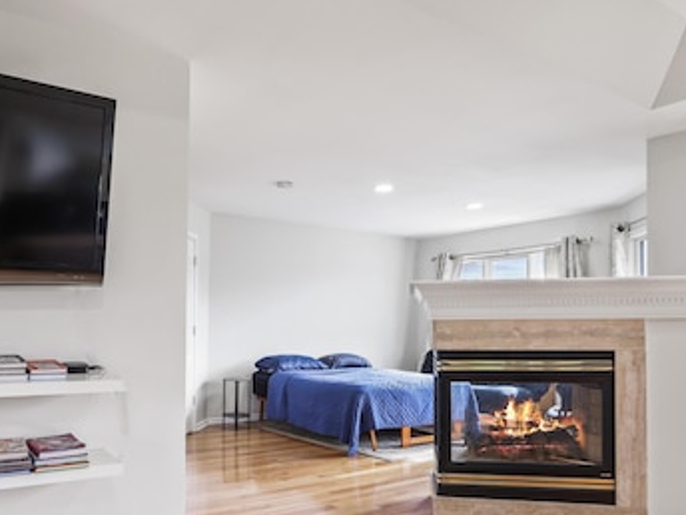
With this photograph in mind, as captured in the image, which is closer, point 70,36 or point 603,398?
point 70,36

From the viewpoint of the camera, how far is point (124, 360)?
2.47 m

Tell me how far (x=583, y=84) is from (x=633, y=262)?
125 inches

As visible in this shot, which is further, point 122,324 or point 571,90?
point 571,90

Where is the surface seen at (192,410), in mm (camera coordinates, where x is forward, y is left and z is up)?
(5648, 1527, -1540)

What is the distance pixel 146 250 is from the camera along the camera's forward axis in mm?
2585

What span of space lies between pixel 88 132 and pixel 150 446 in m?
1.37

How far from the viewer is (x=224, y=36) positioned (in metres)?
2.65

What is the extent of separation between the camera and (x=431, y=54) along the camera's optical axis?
294 cm

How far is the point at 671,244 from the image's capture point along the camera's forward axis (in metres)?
4.06

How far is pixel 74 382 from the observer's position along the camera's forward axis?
2068 millimetres

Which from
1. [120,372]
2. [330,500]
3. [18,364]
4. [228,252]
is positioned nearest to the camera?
[18,364]

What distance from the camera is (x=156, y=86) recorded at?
269 centimetres

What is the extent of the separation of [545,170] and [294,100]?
246cm

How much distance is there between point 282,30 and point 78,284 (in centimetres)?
140

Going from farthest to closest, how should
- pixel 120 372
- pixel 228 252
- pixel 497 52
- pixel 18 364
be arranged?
pixel 228 252 > pixel 497 52 > pixel 120 372 > pixel 18 364

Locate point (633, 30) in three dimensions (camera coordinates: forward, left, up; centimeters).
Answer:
(309, -135, 105)

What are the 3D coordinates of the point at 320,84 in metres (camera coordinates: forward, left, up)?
(3.22, 0.14, 0.89)

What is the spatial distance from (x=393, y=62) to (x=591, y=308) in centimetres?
160

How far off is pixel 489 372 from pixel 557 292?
0.54m

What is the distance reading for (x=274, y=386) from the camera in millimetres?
5792

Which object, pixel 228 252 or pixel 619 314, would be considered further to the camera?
pixel 228 252

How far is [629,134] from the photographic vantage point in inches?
162
